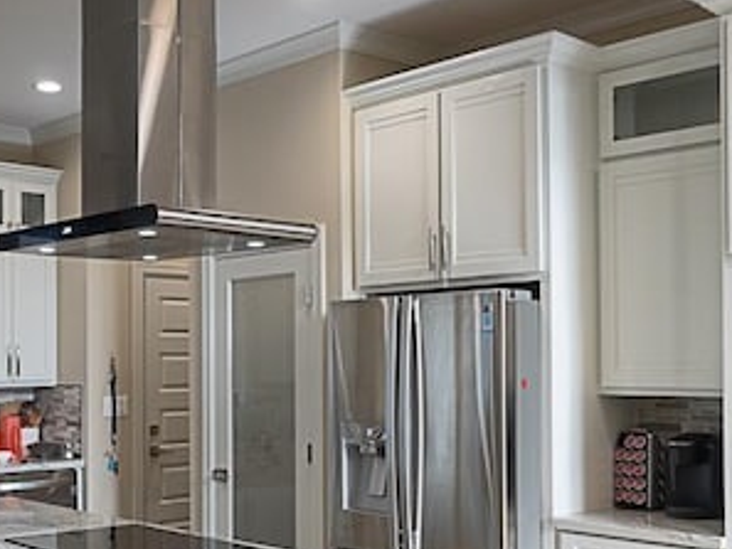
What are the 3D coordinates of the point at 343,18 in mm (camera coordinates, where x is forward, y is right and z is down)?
(4593, -103, -1085)

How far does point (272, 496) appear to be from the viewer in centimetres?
475

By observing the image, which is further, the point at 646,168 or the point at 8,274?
the point at 8,274

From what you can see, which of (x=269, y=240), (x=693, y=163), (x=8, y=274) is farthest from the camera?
(x=8, y=274)

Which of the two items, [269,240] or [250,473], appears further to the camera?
[250,473]

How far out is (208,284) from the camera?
5.12 m

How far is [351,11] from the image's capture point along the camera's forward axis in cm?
451

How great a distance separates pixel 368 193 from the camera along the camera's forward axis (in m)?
4.61

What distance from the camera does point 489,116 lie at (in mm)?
4182

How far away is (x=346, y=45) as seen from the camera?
4.71 meters

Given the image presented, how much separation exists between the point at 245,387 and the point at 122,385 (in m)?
1.66

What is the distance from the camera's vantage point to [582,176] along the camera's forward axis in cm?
415

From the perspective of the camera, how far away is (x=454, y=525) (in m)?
3.96

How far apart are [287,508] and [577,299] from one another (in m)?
1.60

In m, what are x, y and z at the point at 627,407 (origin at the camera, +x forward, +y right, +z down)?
(4.26, 1.01, 0.53)

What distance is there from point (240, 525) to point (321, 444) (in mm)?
672

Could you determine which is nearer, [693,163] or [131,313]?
[693,163]

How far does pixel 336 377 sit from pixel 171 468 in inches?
99.5

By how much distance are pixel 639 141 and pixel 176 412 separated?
360 centimetres

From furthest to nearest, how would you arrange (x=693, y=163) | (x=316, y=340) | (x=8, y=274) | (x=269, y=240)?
1. (x=8, y=274)
2. (x=316, y=340)
3. (x=693, y=163)
4. (x=269, y=240)

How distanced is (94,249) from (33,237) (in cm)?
22

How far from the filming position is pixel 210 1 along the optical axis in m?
3.23

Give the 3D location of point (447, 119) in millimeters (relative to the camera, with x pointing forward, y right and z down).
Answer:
(4324, 314, -613)
